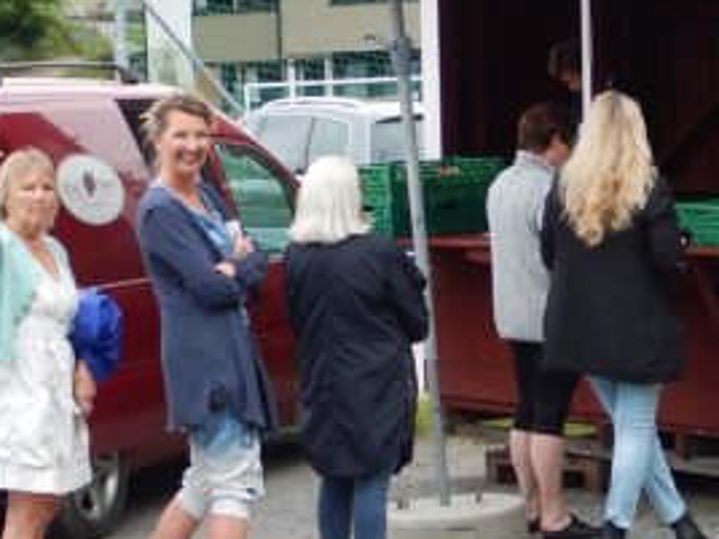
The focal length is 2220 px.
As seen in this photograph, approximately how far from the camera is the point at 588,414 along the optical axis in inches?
411

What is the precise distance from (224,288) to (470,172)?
3.36 m

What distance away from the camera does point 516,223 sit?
9.14m

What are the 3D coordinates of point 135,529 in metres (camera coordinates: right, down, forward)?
(-1.02, 1.19, 10.14)

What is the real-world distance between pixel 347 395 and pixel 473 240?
272 centimetres

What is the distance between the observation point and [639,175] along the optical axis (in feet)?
27.1

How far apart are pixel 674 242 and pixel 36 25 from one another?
61414 millimetres

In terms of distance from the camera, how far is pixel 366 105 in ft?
68.2

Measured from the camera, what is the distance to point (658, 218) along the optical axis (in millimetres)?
8255

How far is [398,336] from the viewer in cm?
793

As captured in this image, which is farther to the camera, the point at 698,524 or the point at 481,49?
the point at 481,49

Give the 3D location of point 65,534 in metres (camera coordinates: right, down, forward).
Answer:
(-1.28, 1.16, 9.70)

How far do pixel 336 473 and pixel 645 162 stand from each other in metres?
1.67

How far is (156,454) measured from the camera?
10095mm

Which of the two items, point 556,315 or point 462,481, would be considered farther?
point 462,481

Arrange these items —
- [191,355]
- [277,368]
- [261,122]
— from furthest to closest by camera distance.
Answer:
[261,122] → [277,368] → [191,355]

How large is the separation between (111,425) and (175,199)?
7.47 feet

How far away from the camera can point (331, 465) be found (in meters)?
7.83

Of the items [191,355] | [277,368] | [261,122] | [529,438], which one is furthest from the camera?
[261,122]

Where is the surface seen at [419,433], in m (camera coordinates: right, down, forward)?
(0.33, 0.89, 12.05)

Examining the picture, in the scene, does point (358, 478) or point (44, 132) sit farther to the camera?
point (44, 132)

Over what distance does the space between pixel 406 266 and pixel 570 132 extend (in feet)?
6.00

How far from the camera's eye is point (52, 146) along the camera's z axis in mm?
9632
